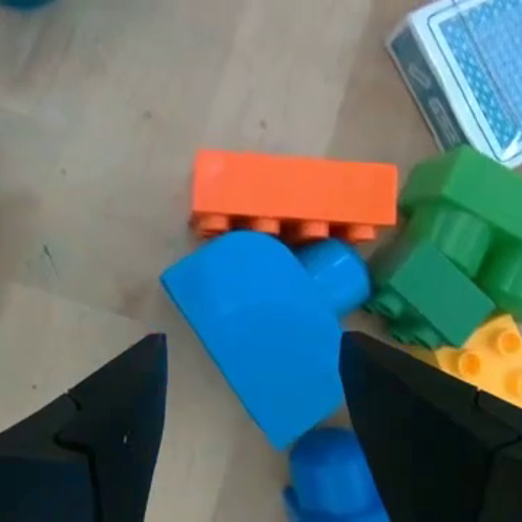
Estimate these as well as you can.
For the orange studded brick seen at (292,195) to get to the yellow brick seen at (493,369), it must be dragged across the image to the right.
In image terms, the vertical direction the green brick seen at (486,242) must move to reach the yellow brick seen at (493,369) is down.
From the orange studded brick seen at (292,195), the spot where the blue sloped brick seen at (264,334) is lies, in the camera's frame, 0.4 in left, 1.6 in down and 0.2 in back.
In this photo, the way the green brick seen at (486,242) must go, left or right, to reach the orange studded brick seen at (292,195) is left.
